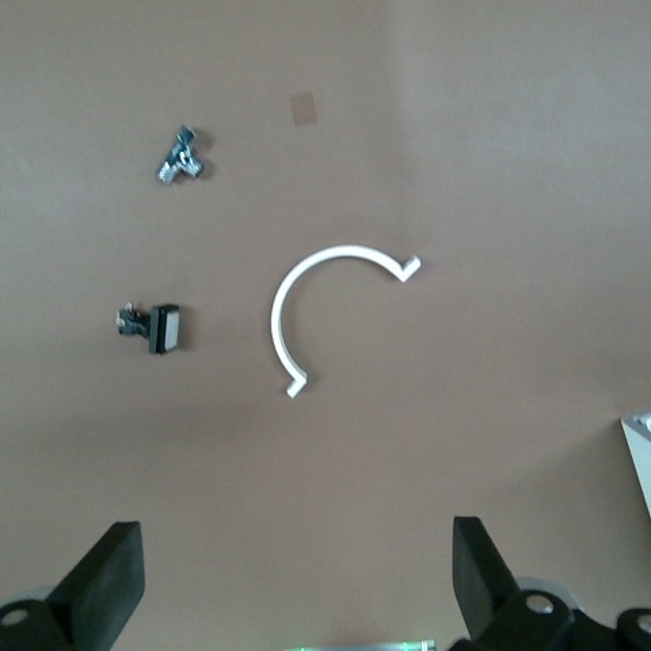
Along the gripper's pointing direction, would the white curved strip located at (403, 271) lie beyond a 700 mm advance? no
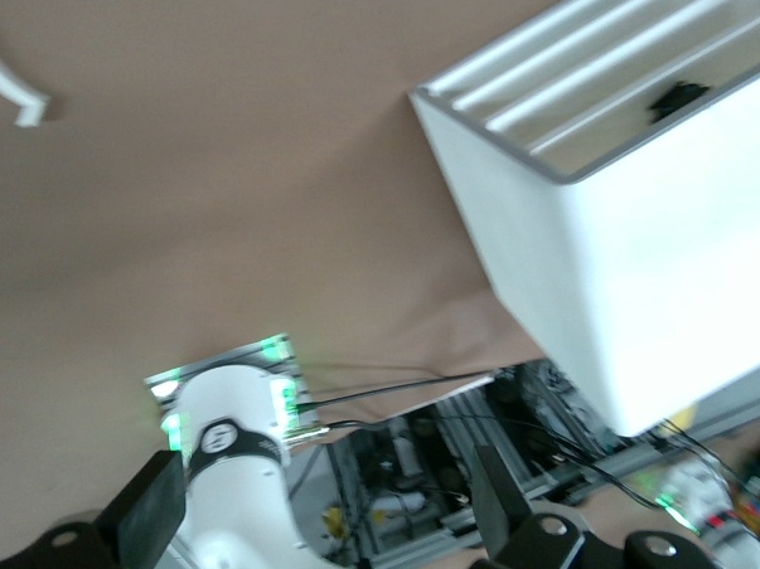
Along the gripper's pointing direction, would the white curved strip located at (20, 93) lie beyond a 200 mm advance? yes
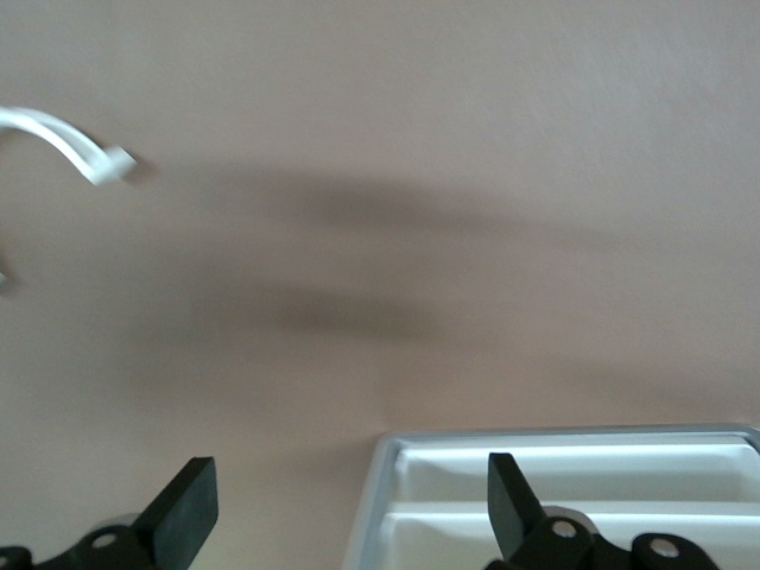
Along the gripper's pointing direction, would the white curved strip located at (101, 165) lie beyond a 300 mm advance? no
